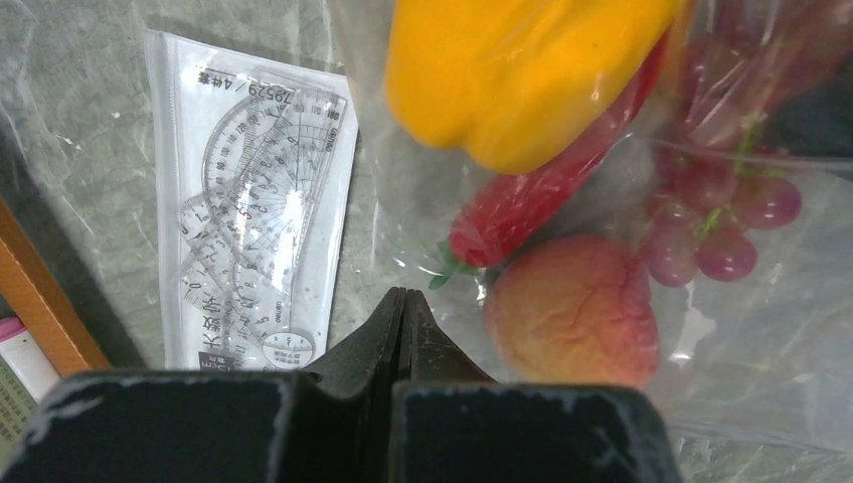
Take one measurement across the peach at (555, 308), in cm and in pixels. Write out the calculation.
Actual span ≈ 6.3 cm
Opposite edges: (485, 305), (653, 313)
Apparent span = √((653 - 485)² + (313 - 305)²) = 168 px
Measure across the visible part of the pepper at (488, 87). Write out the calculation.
Actual span ≈ 6.8 cm
Opposite edges: (385, 87), (624, 87)
Apparent span = 624 - 385 = 239 px
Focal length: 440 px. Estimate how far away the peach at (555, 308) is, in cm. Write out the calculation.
Distance from the camera = focal length × actual span / apparent span = 440 × 6.3 / 168 = 16.5 cm
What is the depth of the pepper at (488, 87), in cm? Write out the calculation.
Distance from the camera = focal length × actual span / apparent span = 440 × 6.8 / 239 = 12.5 cm
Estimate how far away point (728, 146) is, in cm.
15.2
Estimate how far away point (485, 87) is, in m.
0.118
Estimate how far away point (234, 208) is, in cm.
18.8
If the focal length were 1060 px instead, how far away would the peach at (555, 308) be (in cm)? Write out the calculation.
Distance from the camera = focal length × actual span / apparent span = 1060 × 6.3 / 168 = 39.8 cm
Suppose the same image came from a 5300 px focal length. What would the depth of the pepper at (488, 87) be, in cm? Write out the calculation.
Distance from the camera = focal length × actual span / apparent span = 5300 × 6.8 / 239 = 150.8 cm
